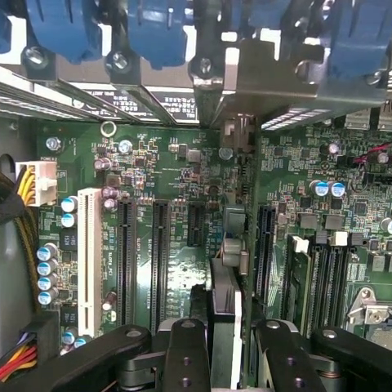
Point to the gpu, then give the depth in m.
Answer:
[225, 282], 0.129 m

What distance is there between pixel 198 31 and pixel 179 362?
80 mm

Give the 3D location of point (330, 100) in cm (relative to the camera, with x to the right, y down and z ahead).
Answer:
(3.3, -2.4, 7.8)

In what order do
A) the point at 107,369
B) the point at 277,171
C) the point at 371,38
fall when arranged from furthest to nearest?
the point at 277,171
the point at 107,369
the point at 371,38

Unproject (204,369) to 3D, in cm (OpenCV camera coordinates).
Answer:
(0.2, 4.2, 7.8)

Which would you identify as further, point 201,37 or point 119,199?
point 119,199

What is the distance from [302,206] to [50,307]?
167 millimetres

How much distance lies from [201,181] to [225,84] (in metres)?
0.11

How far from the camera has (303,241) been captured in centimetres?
17.3

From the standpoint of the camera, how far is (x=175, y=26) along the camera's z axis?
0.07 metres

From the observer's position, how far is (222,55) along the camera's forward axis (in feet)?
0.25

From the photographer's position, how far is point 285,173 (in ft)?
0.62

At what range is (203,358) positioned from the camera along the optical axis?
82mm

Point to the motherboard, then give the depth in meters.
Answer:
[169,164], 0.190 meters

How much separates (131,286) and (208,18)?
0.16m

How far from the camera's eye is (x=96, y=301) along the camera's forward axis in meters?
0.19

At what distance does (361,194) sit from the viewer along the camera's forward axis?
0.19m

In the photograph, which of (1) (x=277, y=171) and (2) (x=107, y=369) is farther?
(1) (x=277, y=171)

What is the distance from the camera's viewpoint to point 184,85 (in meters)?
0.08
